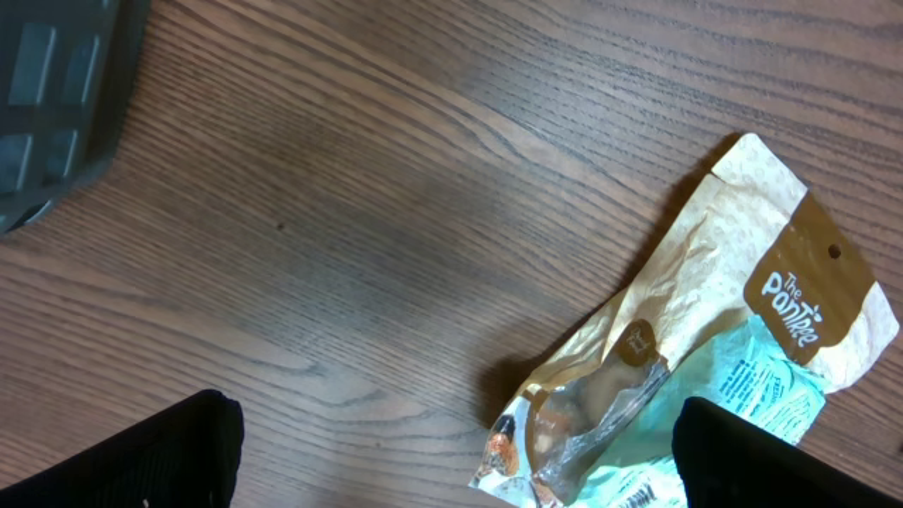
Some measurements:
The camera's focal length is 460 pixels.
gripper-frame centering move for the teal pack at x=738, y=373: Right by 126 mm, down by 62 mm
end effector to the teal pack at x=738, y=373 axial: 85 mm
